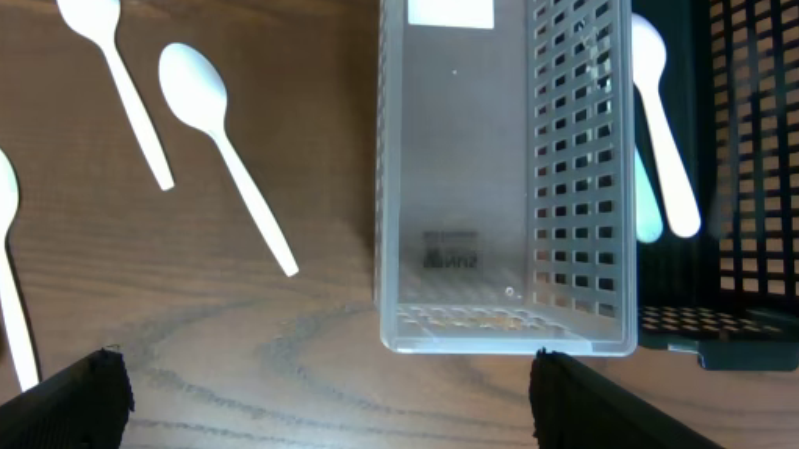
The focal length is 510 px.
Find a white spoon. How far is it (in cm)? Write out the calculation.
Position in the image: (193, 88)
Endpoints: (168, 48), (293, 257)
Apparent size = sqrt((293 - 168)**2 + (257 - 48)**2) = 244 px
True size ~ 15.8 cm
Depth = focal length * true size / apparent size = 510 * 15.8 / 244 = 33.0 cm
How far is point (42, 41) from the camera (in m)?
0.323
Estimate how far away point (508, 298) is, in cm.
33.5
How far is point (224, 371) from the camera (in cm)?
31.6
